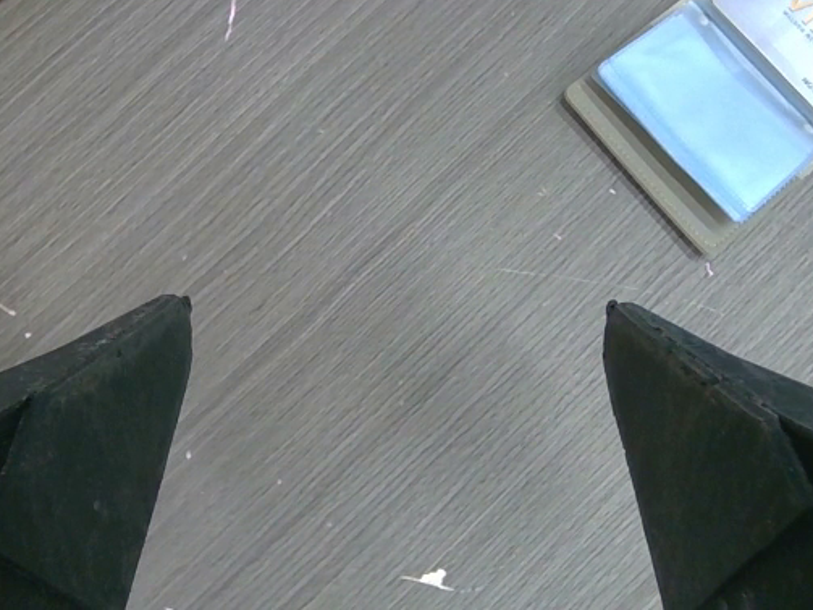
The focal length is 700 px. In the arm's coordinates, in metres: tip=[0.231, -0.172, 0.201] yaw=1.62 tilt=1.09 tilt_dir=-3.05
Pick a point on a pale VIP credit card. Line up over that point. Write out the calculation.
Pale VIP credit card: pixel (799, 12)
Where the gripper would land: (431, 347)
Error right in the image ≈ 0.178 m
Error up in the image ≈ 0.156 m
Image right, in the arm's axes = (cos(yaw), sin(yaw)) = (cos(1.62), sin(1.62)) = (-0.049, 0.999)
Image up, in the arm's axes = (-sin(yaw), cos(yaw)) = (-0.999, -0.049)
Move = error right × image right + error up × image up = 0.178 × (-0.049, 0.999) + 0.156 × (-0.999, -0.049) = (-0.165, 0.170) m
New position = tip + move = (0.231, -0.172) + (-0.165, 0.170) = (0.066, -0.002) m
Length of the move = √((-0.165)² + 0.170²) = 0.237 m
Lined up before moving (within 0.02 m)? 0.237 ≥ 0.02, so no
